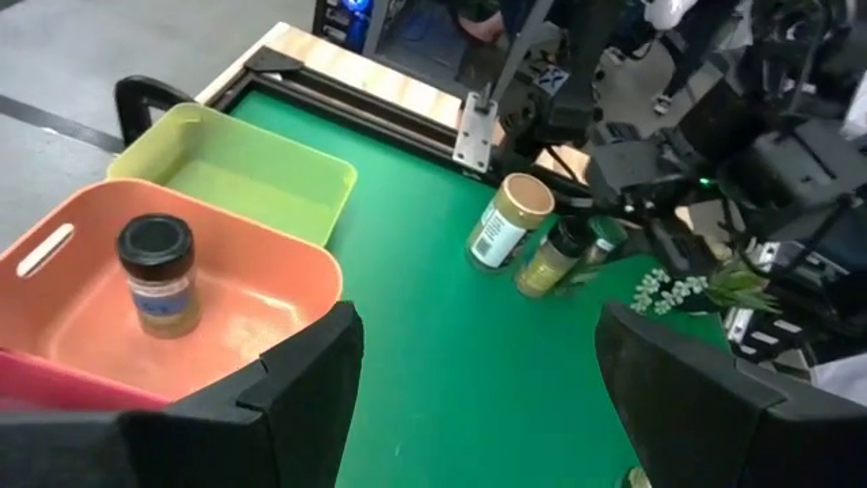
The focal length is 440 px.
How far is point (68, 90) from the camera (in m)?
1.52
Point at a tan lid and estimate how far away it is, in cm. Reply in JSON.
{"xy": [529, 191], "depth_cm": 45.4}
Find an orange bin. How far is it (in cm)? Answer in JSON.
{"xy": [268, 279], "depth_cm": 39.4}
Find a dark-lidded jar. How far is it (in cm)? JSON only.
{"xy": [155, 239], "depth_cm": 28.6}
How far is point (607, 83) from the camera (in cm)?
307.0
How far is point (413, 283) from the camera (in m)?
0.47
